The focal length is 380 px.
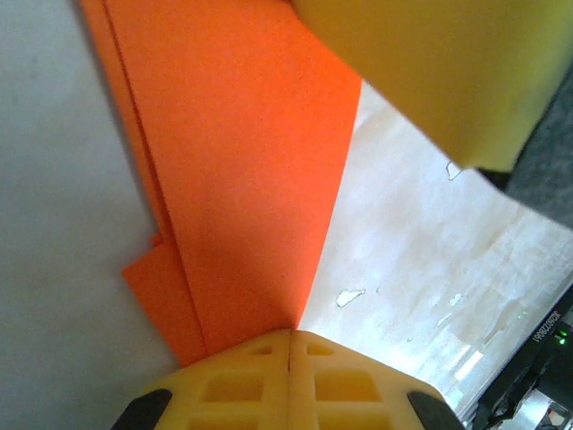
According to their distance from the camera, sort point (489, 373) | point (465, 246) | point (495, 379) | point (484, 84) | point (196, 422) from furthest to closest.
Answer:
1. point (495, 379)
2. point (489, 373)
3. point (465, 246)
4. point (196, 422)
5. point (484, 84)

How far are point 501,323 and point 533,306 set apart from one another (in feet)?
0.22

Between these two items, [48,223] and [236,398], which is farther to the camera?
[236,398]

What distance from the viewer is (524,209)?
0.17 meters

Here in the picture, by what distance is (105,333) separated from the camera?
6.2 cm

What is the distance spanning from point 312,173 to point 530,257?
0.20 m

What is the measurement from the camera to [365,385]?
0.07 metres

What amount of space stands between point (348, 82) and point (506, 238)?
0.474ft

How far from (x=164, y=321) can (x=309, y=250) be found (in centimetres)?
3.2

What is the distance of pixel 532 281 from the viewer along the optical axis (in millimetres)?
245

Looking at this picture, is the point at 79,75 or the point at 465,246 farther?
the point at 465,246

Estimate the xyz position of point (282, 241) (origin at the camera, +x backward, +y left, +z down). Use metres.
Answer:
(-0.074, 0.001, 0.005)

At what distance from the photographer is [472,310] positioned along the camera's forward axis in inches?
7.32

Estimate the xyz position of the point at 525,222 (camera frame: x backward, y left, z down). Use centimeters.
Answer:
(-18.3, -11.5, 0.3)

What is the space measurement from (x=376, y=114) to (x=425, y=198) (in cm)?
3.9

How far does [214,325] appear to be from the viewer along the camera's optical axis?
0.07 metres

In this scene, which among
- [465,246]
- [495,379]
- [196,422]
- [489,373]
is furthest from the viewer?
[495,379]

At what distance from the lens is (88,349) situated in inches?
2.39

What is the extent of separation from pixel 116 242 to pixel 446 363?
0.19 metres

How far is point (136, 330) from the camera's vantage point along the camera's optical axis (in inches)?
2.57

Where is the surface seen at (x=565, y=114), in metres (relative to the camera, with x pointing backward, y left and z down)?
(-0.037, -0.027, -0.010)

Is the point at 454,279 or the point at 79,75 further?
the point at 454,279

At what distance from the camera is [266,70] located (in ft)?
0.19
